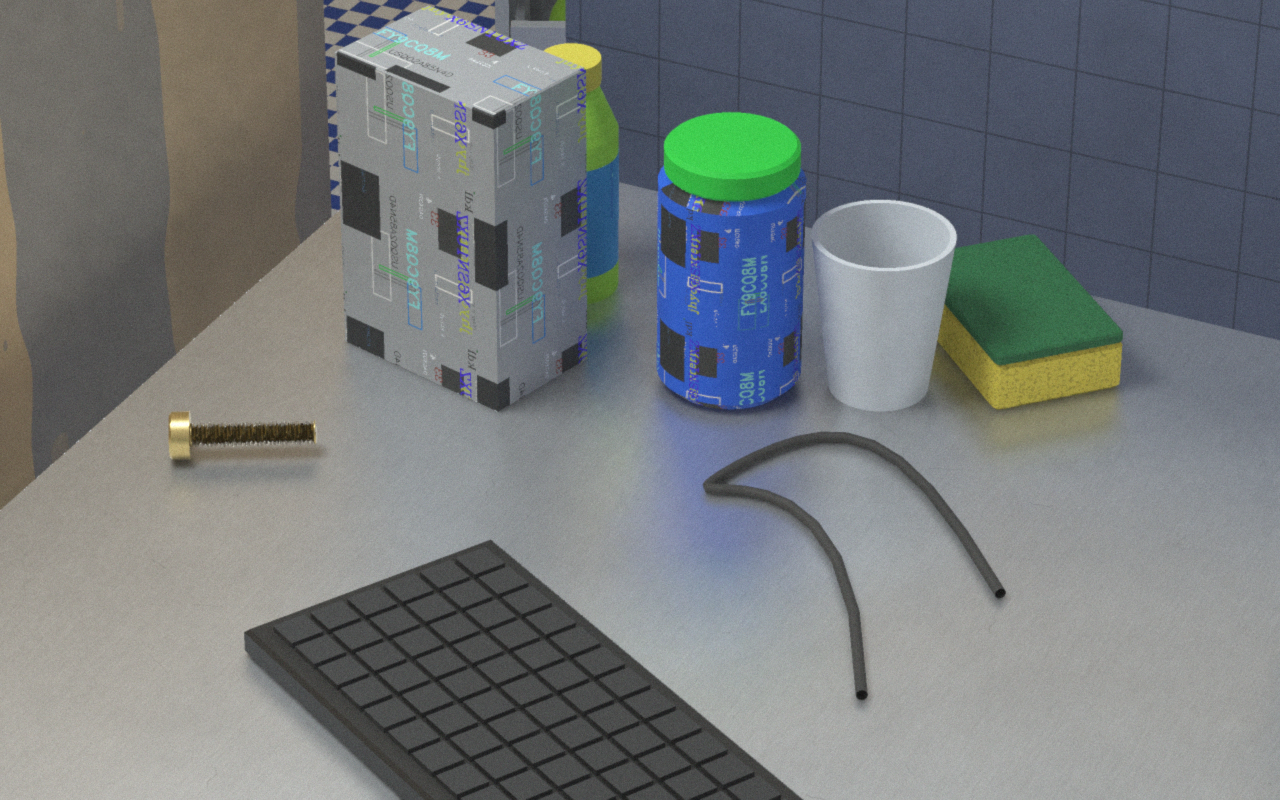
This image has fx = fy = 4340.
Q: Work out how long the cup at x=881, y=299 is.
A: approximately 0.10m
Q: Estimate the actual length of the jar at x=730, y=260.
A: approximately 0.14m
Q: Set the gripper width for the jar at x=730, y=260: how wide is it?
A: approximately 0.07m
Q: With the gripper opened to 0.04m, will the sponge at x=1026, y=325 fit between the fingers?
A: nope
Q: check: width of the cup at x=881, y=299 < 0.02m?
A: nope
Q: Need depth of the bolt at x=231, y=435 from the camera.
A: approximately 2.04m
